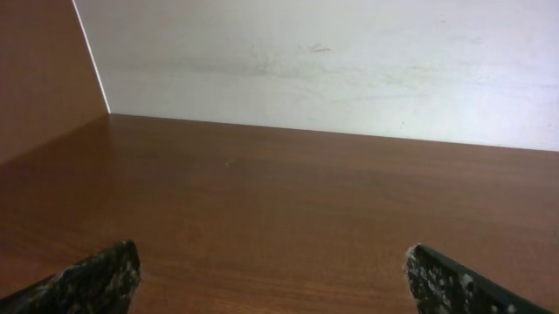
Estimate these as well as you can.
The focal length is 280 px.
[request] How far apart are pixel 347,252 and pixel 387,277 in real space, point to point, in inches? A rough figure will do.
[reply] Approx. 2 in
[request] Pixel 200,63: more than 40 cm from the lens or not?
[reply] Yes
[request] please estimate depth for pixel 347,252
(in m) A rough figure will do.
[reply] Approx. 0.33 m
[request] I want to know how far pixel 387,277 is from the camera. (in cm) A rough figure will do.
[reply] Approx. 30 cm
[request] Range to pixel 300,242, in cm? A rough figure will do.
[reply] Approx. 34 cm
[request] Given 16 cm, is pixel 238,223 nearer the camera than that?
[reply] No
